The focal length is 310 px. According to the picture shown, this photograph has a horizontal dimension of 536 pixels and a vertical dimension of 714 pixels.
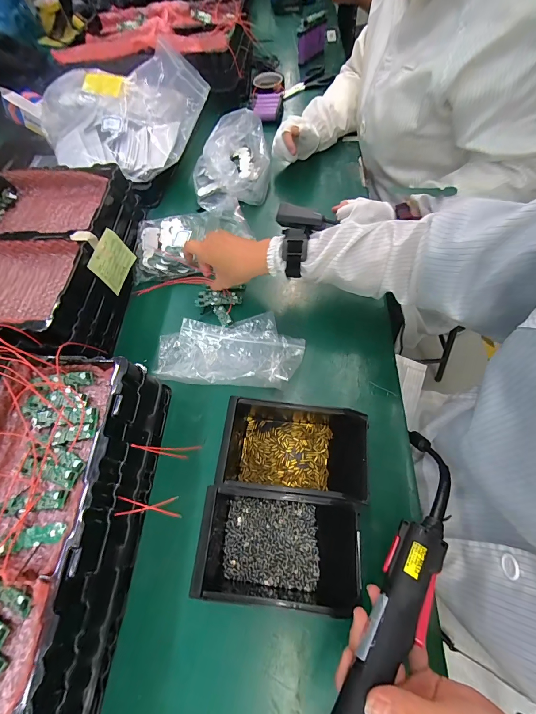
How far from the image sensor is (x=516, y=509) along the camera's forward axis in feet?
0.826

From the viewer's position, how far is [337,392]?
1.534 feet

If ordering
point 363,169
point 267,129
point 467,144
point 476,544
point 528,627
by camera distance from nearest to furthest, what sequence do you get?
point 528,627, point 476,544, point 467,144, point 363,169, point 267,129

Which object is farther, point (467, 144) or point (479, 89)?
point (467, 144)

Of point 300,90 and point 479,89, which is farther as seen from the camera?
point 300,90

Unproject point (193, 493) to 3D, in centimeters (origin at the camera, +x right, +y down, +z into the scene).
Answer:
(-10.5, 19.3, 44.5)

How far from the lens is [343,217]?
56.2cm

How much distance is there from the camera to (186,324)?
513 mm

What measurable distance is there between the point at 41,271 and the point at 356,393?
53.0 centimetres

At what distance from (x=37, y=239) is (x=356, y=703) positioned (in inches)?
26.24

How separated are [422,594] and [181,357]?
409mm

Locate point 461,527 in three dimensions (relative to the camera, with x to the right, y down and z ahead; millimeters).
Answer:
(218, 192, 355)

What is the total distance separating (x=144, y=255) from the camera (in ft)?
1.949

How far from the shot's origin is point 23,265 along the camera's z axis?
0.509 metres

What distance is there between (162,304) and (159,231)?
151 millimetres

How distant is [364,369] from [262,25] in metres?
1.538

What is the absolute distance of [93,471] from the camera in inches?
13.33

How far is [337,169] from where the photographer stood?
2.255 ft

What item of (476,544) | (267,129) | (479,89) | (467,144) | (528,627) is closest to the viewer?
(528,627)

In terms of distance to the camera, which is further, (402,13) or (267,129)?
(267,129)

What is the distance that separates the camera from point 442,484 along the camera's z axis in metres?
0.348

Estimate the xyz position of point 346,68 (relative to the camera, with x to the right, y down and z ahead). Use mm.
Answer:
(172, -631, 689)

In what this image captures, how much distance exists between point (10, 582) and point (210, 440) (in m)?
0.252
